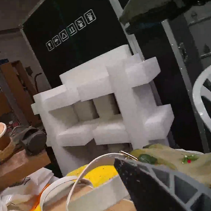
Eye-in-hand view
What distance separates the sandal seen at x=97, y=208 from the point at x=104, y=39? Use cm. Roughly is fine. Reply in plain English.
A straight line from the sandal seen at x=97, y=208 to the point at x=104, y=39 would be 115 centimetres long.
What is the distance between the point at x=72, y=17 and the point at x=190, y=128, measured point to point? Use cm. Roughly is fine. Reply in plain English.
Between the point at x=72, y=17 and the point at x=190, y=128, the distance is 103 centimetres.
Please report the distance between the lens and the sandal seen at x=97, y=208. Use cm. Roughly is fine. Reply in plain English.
In camera coordinates, the sandal seen at x=97, y=208 has a depth of 13 centimetres.
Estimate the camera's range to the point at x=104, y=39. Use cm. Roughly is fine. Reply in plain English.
The point at x=104, y=39 appears at a camera distance of 117 centimetres.
